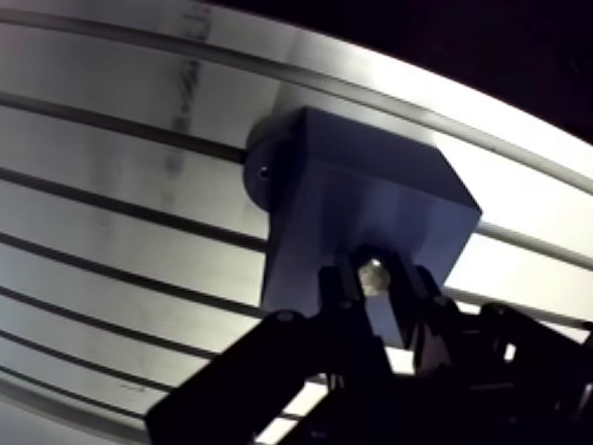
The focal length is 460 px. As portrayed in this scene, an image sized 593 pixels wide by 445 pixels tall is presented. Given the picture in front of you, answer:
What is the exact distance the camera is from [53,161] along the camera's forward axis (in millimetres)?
240

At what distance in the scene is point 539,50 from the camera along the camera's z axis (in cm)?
94.5

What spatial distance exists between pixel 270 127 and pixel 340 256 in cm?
8.6

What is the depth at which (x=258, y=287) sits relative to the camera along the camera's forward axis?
0.280 metres

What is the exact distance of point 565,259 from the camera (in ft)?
0.898

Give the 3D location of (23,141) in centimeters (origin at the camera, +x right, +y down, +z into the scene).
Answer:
(-16.3, -4.9, 23.3)

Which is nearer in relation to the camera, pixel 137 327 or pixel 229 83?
pixel 229 83

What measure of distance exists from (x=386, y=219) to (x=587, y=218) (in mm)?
175

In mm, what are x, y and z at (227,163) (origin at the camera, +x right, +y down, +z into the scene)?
(-37, -31, 241)

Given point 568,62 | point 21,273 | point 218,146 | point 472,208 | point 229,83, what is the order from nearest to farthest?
point 472,208, point 229,83, point 218,146, point 21,273, point 568,62

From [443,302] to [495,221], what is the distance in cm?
14.4

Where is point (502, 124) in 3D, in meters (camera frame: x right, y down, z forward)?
(0.114, -0.054, 0.229)

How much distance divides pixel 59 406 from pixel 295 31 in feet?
1.197

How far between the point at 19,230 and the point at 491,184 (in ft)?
0.978

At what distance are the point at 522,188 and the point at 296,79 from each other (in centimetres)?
14.6

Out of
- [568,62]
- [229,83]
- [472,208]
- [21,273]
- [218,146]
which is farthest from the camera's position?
[568,62]

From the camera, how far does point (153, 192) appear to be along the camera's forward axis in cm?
24.9

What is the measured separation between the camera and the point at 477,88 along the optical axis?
22.5 cm

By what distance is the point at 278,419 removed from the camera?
1.118 feet

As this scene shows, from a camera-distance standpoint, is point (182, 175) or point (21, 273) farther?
point (21, 273)

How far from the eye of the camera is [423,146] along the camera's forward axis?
227 millimetres

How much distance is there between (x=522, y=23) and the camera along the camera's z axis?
92.2 centimetres

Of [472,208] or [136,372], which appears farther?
[136,372]
